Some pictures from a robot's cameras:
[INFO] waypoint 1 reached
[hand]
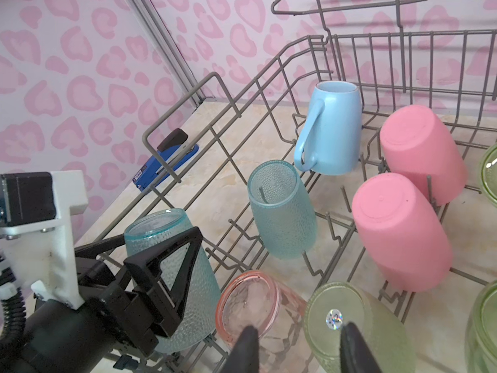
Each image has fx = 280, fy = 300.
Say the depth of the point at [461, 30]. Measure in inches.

14.7 inches.

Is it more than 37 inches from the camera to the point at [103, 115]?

No.

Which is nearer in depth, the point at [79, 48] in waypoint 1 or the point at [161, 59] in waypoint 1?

The point at [79, 48] in waypoint 1.

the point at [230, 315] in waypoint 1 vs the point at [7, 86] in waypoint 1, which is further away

The point at [7, 86] in waypoint 1.

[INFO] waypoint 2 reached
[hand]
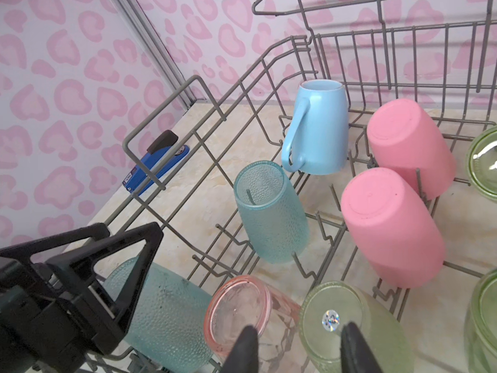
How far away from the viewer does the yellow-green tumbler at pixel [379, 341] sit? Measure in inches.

7.2 inches.

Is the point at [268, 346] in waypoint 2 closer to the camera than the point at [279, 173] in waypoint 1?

Yes.

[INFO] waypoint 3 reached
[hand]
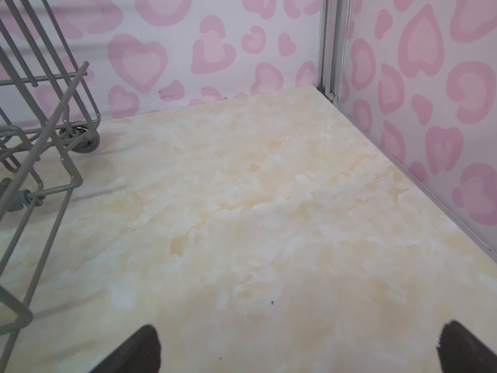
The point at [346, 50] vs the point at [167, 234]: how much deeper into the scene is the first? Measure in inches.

7.1 inches.

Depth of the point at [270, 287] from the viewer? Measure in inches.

8.5 inches.

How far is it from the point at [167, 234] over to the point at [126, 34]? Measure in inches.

11.1 inches.

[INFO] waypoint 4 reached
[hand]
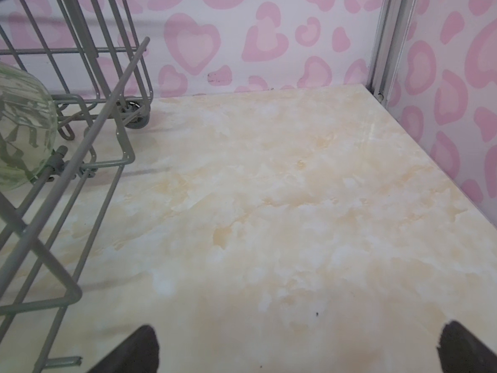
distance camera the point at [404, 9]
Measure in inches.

14.7 inches.

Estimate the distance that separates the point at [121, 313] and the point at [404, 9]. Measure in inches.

18.7 inches.

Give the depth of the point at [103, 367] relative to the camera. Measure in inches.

3.3 inches.

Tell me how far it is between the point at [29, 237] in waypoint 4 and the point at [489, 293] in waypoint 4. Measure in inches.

10.8 inches.

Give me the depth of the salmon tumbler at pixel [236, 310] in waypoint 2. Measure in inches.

9.8 inches.

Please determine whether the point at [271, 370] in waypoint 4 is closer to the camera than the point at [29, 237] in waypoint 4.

No.

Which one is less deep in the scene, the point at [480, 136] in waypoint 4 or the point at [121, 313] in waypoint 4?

The point at [121, 313] in waypoint 4.

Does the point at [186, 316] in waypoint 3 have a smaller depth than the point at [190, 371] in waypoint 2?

Yes.

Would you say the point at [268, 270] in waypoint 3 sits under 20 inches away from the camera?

Yes.

